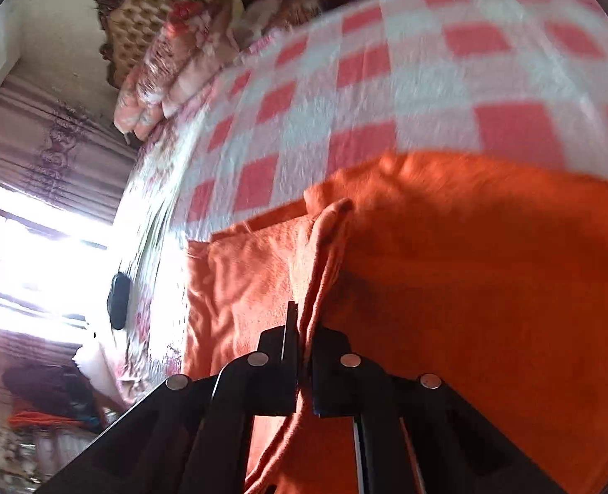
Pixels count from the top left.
pixel of the checked bedspread: <382, 78>
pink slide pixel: no pink slide in this image
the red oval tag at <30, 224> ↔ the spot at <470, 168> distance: not visible
